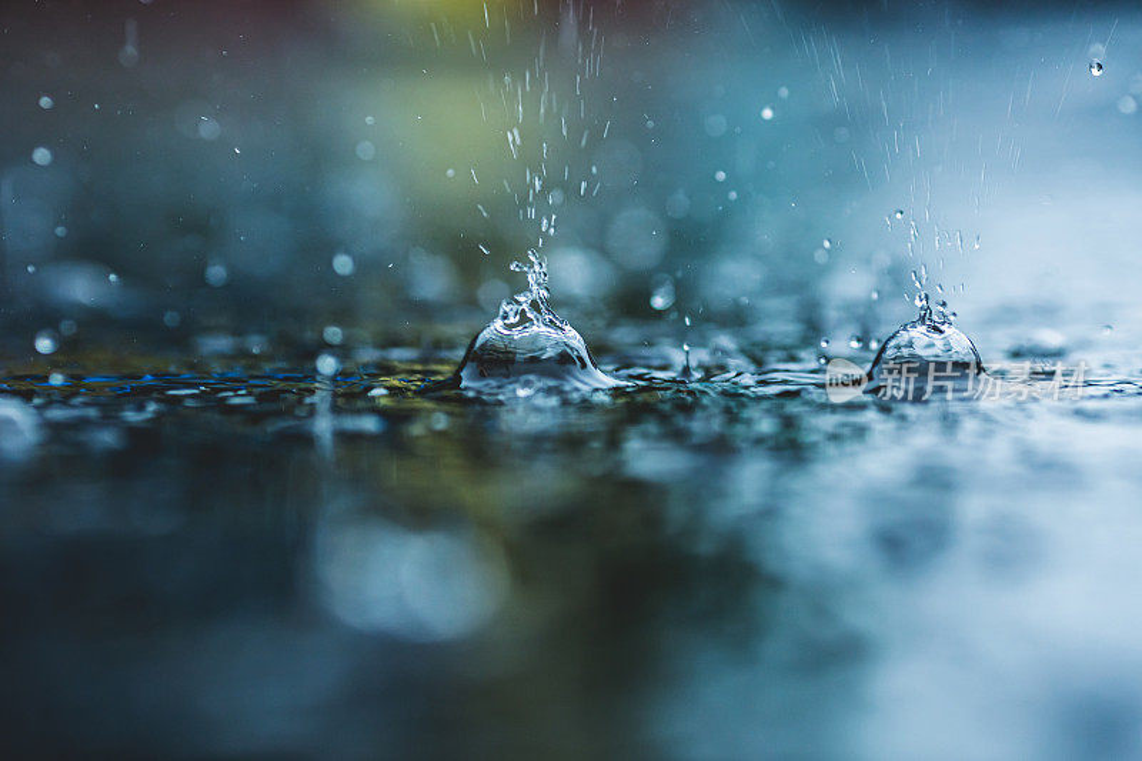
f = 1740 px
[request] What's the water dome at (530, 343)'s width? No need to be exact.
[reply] Looks like 2 centimeters.
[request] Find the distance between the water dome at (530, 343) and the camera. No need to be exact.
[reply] Its depth is about 22 centimeters.
